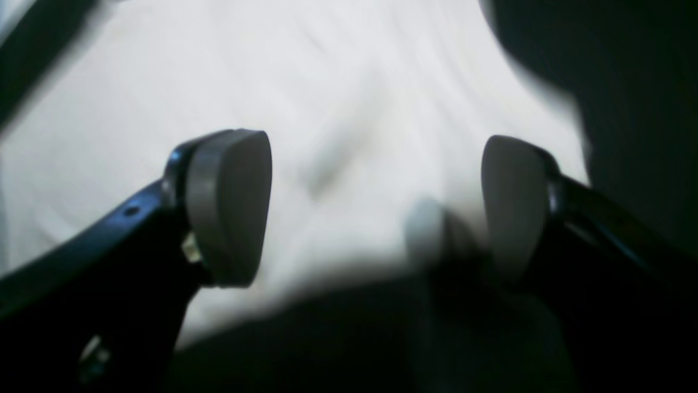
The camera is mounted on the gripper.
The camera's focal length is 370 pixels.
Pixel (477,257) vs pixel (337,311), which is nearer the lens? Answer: Pixel (477,257), I think.
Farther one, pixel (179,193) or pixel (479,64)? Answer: Pixel (479,64) is the more distant one.
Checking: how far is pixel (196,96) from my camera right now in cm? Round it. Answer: Pixel (196,96) sits about 31 cm away.
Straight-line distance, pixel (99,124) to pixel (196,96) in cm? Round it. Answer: Best guess: 15 cm.
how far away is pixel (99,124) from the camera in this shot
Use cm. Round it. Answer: About 39 cm from the camera.
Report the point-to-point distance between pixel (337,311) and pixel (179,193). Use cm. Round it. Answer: ~19 cm
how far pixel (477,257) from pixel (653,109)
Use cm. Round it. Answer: roughly 11 cm
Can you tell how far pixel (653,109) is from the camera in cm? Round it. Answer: That's 16 cm.
